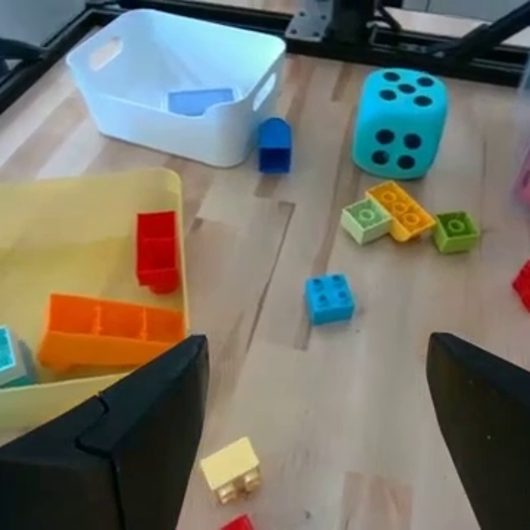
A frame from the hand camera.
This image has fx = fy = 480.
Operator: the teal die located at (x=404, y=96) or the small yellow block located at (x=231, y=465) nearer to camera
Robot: The small yellow block, I think.
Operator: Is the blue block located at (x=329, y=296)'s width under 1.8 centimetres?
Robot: No
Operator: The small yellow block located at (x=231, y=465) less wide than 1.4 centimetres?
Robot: No
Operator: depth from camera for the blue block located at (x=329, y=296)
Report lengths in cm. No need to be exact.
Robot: Its depth is about 38 centimetres.
